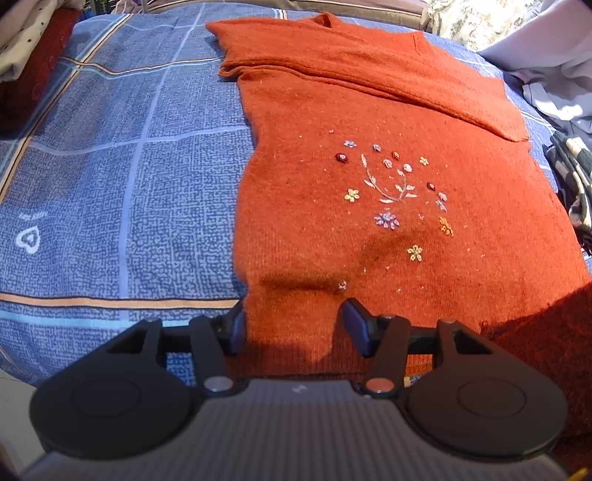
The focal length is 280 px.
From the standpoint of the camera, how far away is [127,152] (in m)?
0.196

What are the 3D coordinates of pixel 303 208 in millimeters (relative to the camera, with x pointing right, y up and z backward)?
(3, 17, -163)

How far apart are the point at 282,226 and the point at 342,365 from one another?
0.082 meters

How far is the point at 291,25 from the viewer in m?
0.289

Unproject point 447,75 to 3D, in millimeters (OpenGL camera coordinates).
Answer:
(233, 253, -324)

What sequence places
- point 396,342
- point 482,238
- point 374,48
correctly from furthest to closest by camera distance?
point 374,48
point 482,238
point 396,342

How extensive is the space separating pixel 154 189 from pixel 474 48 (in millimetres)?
1048

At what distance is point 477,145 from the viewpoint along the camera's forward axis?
0.866ft

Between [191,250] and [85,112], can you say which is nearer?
[191,250]

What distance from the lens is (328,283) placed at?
0.139 metres

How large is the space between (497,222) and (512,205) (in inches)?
1.95

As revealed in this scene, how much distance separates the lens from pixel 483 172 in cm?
23.7

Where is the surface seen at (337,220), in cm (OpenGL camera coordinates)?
(2.3, 1.0, -15.9)

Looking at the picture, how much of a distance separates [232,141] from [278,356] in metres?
0.167

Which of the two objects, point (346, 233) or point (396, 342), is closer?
point (396, 342)

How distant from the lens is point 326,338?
13.4 cm

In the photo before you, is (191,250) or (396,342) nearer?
(396,342)

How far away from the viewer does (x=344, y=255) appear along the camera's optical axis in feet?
0.471

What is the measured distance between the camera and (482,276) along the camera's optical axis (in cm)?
16.4

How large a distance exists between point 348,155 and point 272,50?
17.8 cm

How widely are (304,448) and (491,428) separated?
40 mm

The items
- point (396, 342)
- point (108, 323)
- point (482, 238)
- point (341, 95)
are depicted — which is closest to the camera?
point (396, 342)

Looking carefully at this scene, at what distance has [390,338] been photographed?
0.273 ft
